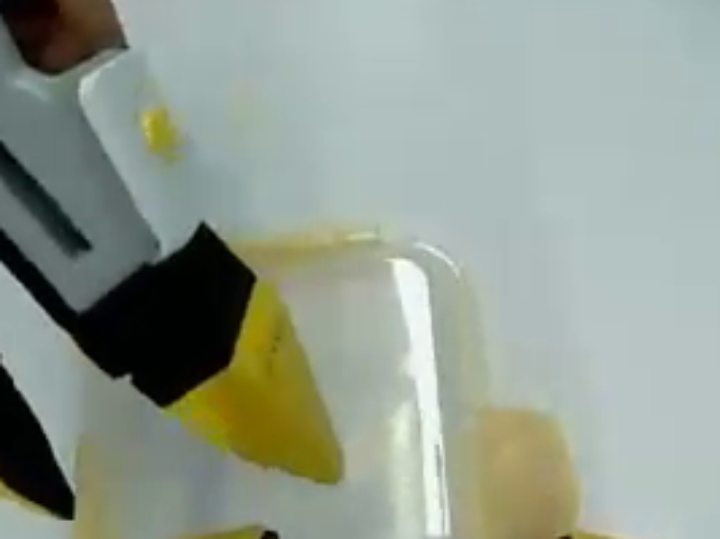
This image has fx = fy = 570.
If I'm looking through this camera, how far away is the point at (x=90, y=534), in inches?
8.0 in
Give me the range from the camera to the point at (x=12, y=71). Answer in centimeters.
6.5 cm
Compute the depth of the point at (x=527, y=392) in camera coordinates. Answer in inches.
8.2 in
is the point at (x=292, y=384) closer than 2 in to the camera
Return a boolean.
false
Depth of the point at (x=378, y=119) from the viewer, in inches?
11.4 in
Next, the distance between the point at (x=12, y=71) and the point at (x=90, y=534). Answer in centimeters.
20.8 cm
